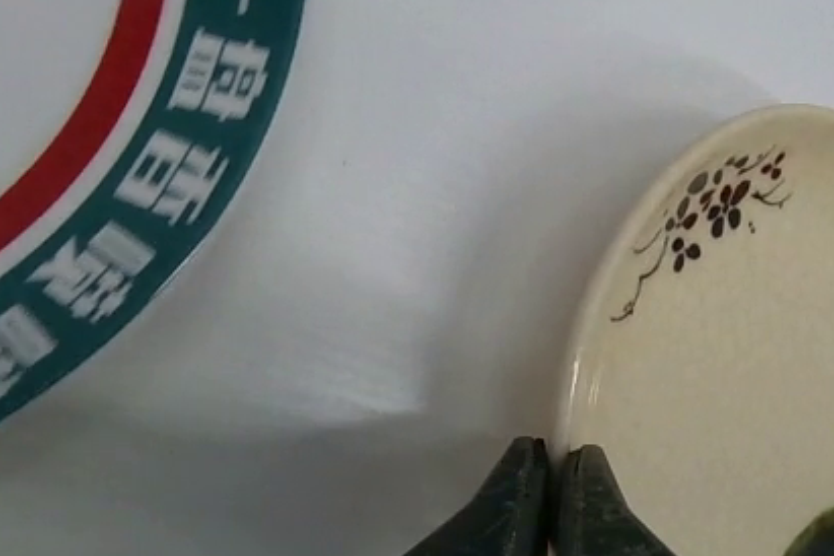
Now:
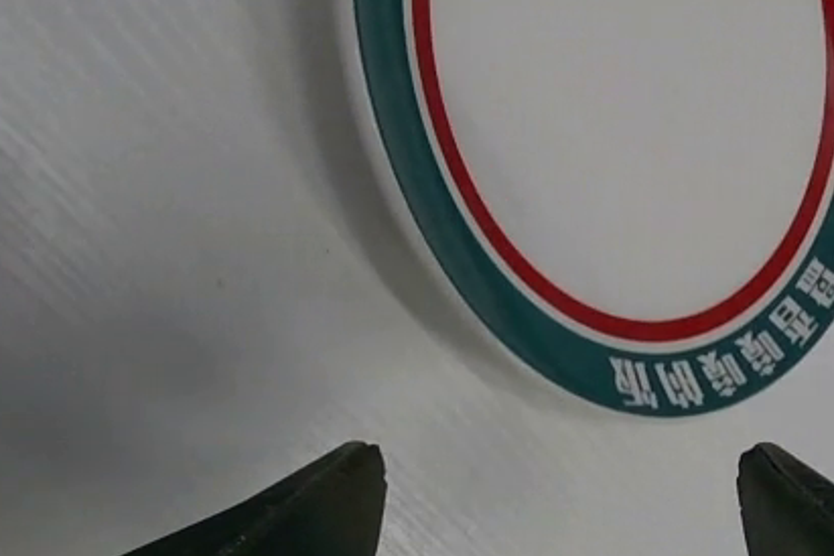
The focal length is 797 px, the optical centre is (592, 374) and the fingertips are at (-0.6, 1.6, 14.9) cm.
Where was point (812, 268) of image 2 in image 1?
[198, 55]
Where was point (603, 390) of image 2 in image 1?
out of view
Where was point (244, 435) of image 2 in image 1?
out of view
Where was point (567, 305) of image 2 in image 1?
out of view
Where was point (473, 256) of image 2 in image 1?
out of view
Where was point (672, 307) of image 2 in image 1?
out of view
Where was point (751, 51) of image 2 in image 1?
out of view
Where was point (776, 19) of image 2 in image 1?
out of view
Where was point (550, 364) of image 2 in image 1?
out of view
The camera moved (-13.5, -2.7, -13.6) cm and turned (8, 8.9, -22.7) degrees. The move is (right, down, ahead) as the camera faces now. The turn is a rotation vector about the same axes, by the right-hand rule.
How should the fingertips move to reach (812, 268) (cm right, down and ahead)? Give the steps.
In image 1: (198, 55)
Lens distortion: small
Corrected for the turn = (198, 55) rotated by (-8, -8.9, 22.7) degrees = (204, 5)
Disparity in x = 204 - 812 = -608 px
Pixels from centre = 204 - 592 = -388 px
Depth = (focal length * move right - pixels from centre * move ahead) / disparity = (797 * (-13.5) - (-388) * (-13.6)) / (-608) = (-10759.5 - 5276.8) / (-608) = -16036.3 / (-608) = 26.4 cm
Right of the camera = (x - centre x) * depth / focal length = (812 - 592) * 26.4 / 797 = 7.3 cm
Down from the camera = (y - centre y) * depth / focal length = (268 - 374) * 26.4 / 797 = -3.5 cm
Offset = (right, down, depth) - fingertips = (7.3, -3.5, 26.4) - (-0.6, 1.6, 14.9) = (7.9, -5.1, 11.5) cm
If I closed now, would that point be between the fingertips? no
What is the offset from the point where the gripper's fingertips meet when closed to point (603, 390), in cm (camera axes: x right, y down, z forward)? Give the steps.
In image 1: out of view, so can't triangulate
Estimated depth ~ 20.5 cm
Right of the camera = (x - centre x) * depth / focal length = (603 - 592) * 20.5 / 797 = 0.3 cm
Down from the camera = (y - centre y) * depth / focal length = (390 - 374) * 20.5 / 797 = 0.4 cm
Offset = (right, down, depth) - fingertips = (0.3, 0.4, 20.5) - (-0.6, 1.6, 14.9) = (0.9, -1.2, 5.6) cm
If I closed now, would that point be between the fingertips? no
